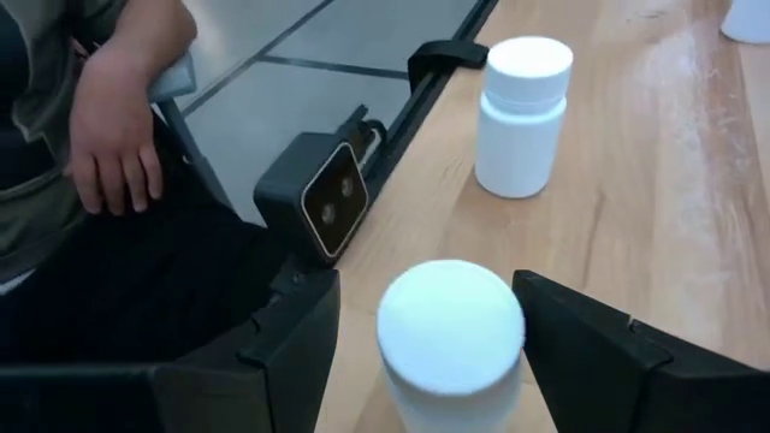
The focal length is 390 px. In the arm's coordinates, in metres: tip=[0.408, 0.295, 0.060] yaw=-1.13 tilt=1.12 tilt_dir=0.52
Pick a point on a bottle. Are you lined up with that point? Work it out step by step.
Bottle: pixel (452, 331)
Going straight down, the gripper lands at: (423, 284)
Gap right in the image ≈ 0.006 m
Gap up in the image ≈ -0.020 m
Image right, in the arm's axes = (cos(yaw), sin(yaw)) = (cos(-1.13), sin(-1.13)) = (0.427, -0.904)
Image up, in the arm's axes = (-sin(yaw), cos(yaw)) = (0.904, 0.427)
Move = gap right · image right + gap up · image up = 0.006 · (0.427, -0.904) + (-0.020) · (0.904, 0.427) = (-0.016, -0.014) m
Goal = tip + move = (0.408, 0.295) + (-0.016, -0.014) = (0.392, 0.281) m
Distance to move = √((-0.016)² + (-0.014)²) = 0.021 m
Lined up (within 0.02 m)? 0.021 ≥ 0.02, so no
